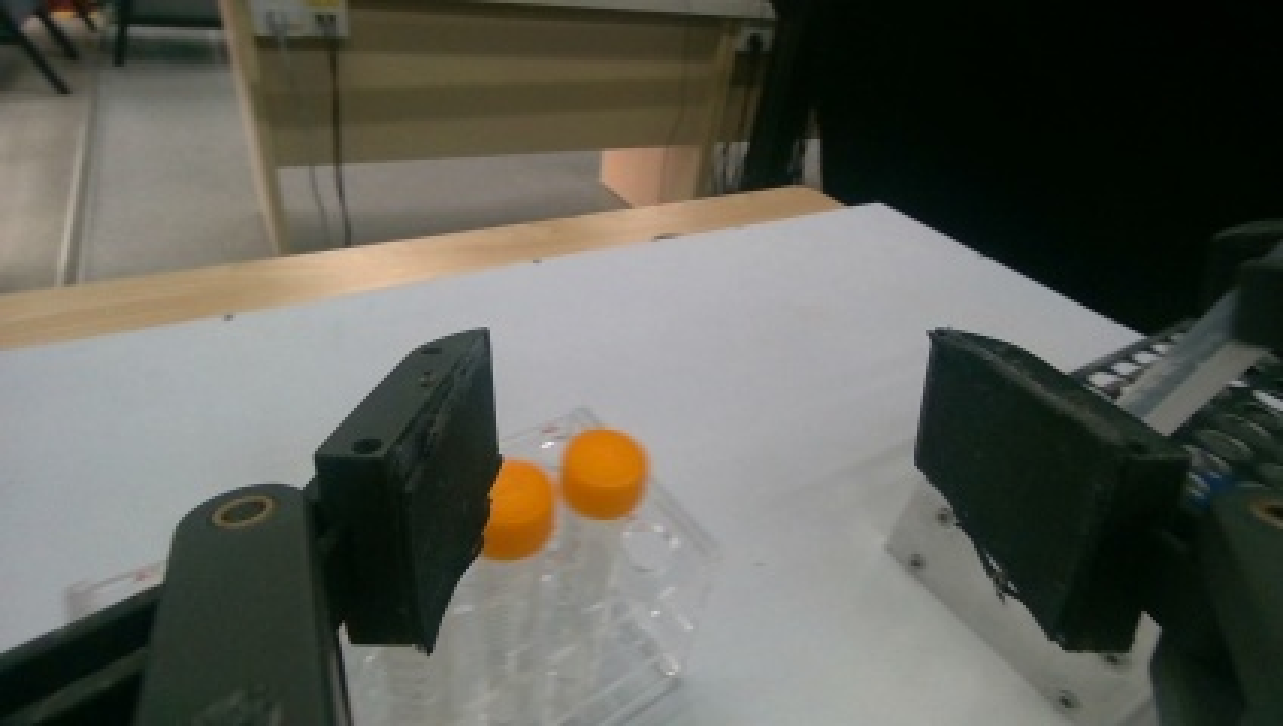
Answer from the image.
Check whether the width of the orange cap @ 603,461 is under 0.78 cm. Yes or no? No.
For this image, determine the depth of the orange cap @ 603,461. 15.4 cm.
